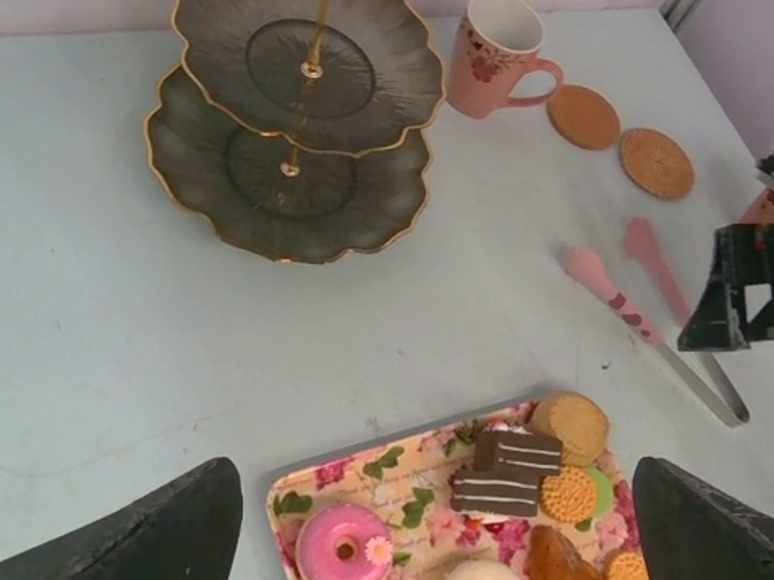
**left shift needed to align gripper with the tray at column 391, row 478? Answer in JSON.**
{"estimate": true}

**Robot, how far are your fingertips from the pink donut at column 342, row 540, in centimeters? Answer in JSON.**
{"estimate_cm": 36.9}

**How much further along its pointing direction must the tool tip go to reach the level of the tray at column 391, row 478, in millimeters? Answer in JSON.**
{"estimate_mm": 213}

